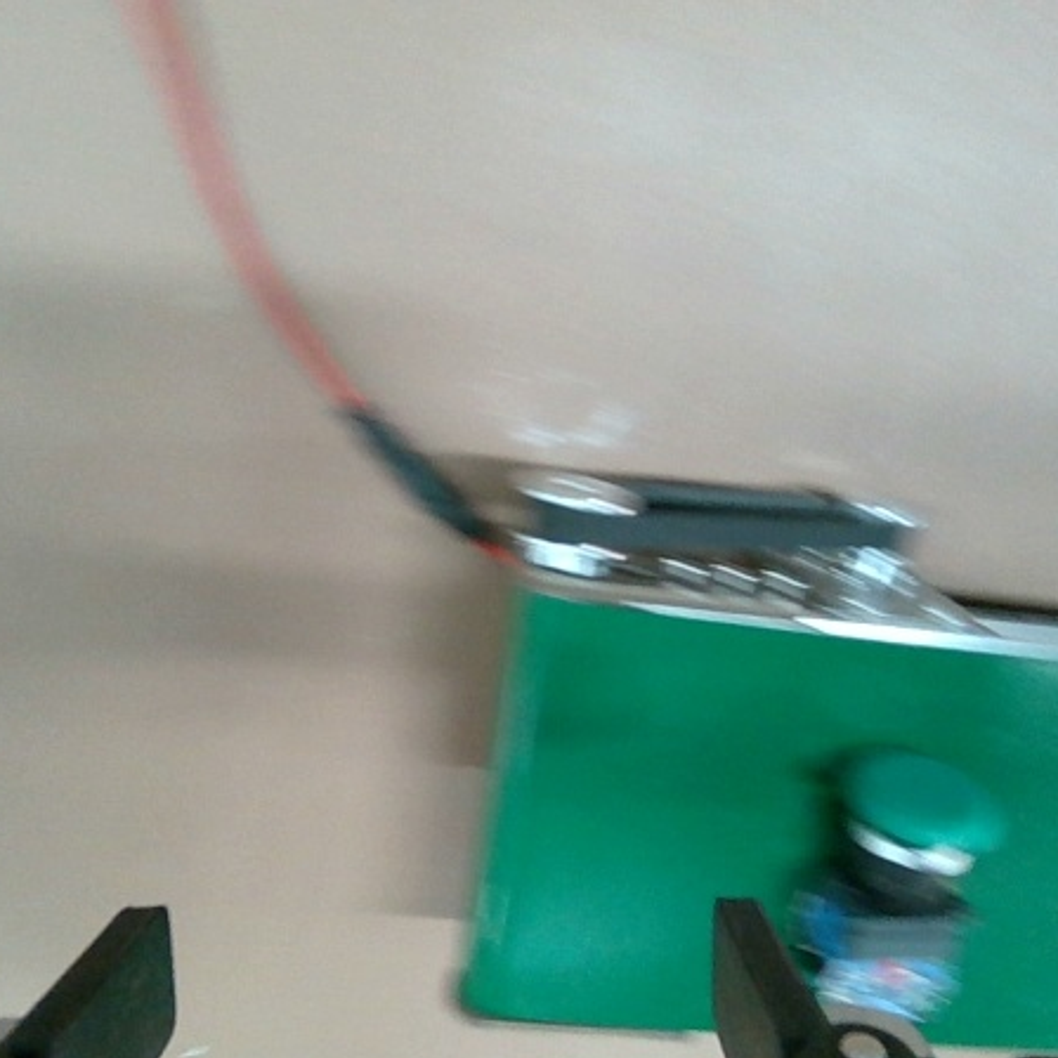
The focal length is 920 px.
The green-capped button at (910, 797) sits 11 in from the camera.
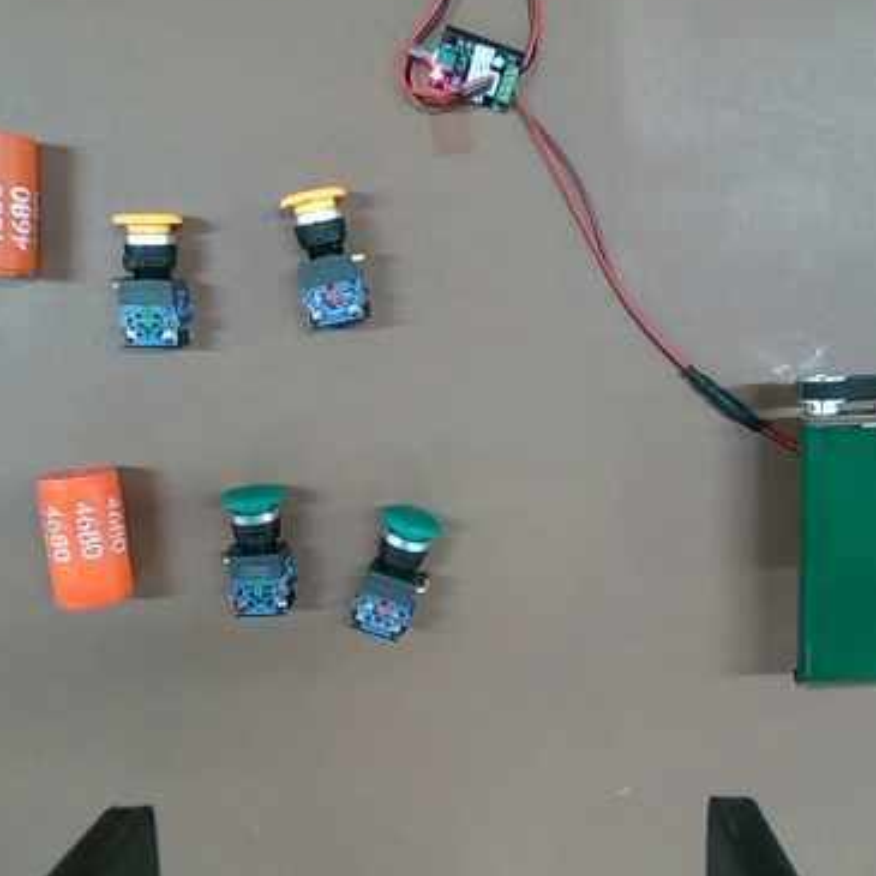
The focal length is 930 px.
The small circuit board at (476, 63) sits 21 in from the camera.
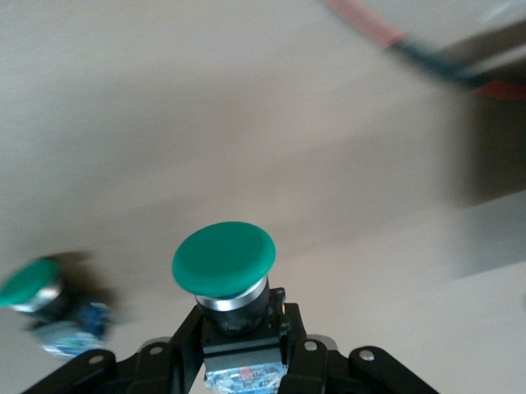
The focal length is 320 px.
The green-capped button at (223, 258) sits 5 in from the camera.
